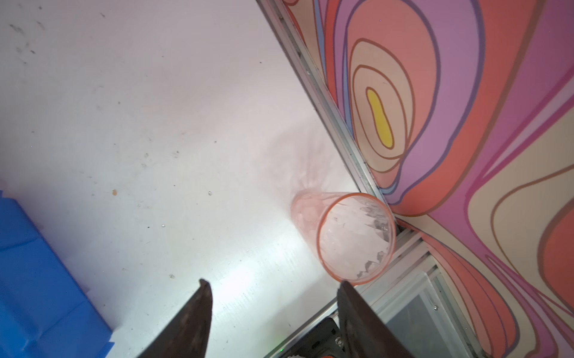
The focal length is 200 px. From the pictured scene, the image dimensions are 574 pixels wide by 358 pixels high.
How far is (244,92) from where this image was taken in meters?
0.310

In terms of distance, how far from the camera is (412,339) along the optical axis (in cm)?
36.6

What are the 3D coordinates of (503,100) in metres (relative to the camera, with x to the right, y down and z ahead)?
(0.190, -0.060, 0.167)

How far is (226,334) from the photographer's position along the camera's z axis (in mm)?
307

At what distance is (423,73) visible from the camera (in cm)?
21.3

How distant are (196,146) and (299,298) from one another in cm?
27.8

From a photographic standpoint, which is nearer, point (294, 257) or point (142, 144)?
point (142, 144)

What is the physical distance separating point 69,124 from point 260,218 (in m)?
0.285

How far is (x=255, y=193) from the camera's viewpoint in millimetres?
314

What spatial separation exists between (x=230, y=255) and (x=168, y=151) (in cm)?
17.1

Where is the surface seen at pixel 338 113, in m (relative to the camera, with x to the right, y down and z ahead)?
(0.122, -0.117, 0.391)

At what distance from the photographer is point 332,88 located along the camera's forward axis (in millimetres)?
373

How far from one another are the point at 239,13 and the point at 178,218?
30.4cm

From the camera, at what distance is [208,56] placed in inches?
11.81

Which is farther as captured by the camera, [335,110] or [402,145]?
[335,110]

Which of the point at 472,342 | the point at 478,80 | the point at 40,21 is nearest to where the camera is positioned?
the point at 478,80

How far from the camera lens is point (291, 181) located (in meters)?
0.324

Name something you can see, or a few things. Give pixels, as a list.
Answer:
- pink tumbler (353, 239)
